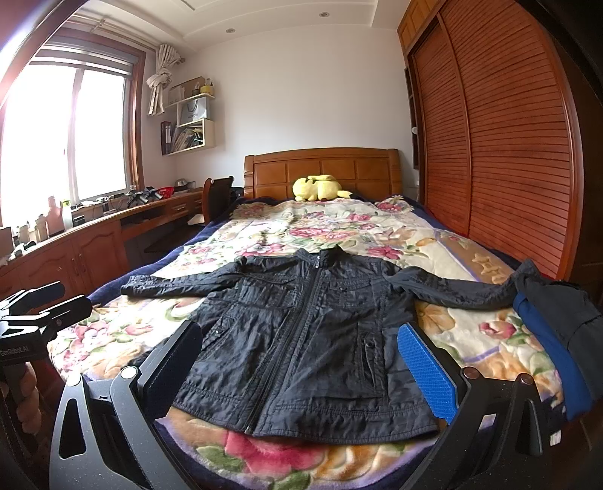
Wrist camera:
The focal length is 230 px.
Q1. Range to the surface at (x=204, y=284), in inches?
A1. Roughly 24.0 in

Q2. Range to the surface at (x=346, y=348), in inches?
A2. Roughly 14.3 in

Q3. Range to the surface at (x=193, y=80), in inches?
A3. Roughly 64.5 in

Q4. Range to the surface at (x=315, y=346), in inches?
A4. Roughly 14.5 in

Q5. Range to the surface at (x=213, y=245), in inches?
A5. Roughly 43.4 in

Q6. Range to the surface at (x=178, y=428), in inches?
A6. Roughly 8.4 in

